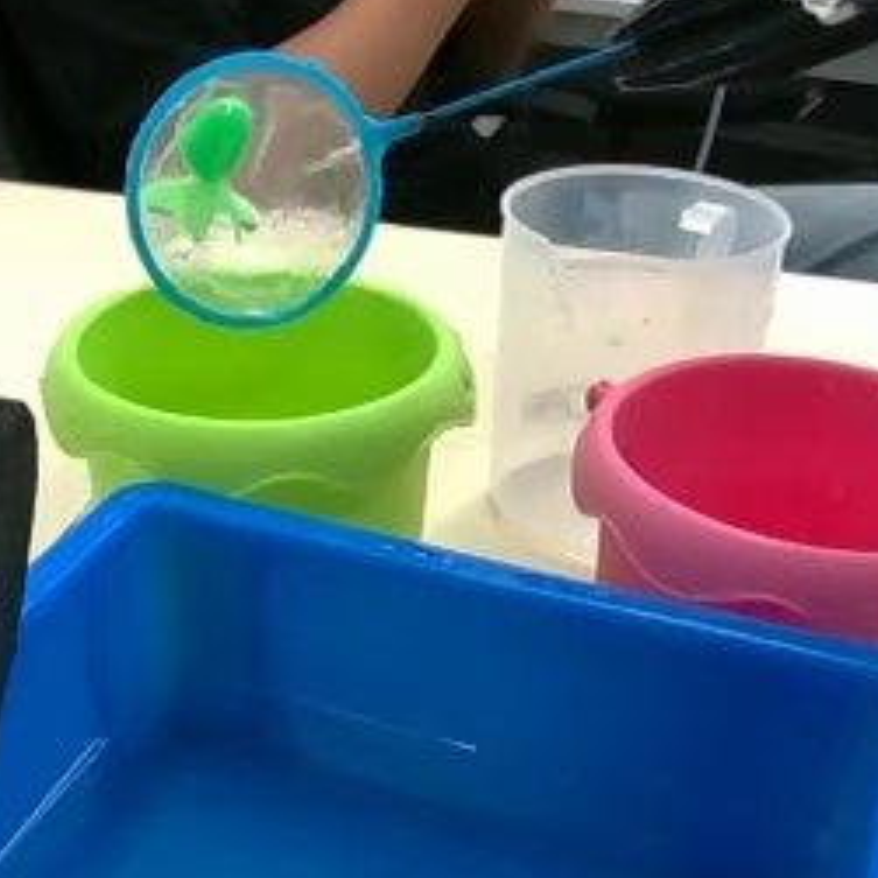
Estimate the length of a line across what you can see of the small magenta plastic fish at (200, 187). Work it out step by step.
Actual span ≈ 3.1 cm
Edges: (196, 112), (204, 234)
Span in pixels = sqrt((204 - 196)^2 + (234 - 112)^2) = 122 px
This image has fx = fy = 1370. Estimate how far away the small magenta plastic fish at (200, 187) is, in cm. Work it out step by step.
Distance from the camera = focal length * actual span / span in pixels = 1370 * 3.1 / 122 = 34.8 cm
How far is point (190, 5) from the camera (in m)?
0.949
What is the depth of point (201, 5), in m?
0.954
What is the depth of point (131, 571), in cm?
31.7
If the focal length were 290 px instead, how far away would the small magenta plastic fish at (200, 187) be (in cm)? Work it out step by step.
Distance from the camera = focal length * actual span / span in pixels = 290 * 3.1 / 122 = 7.4 cm
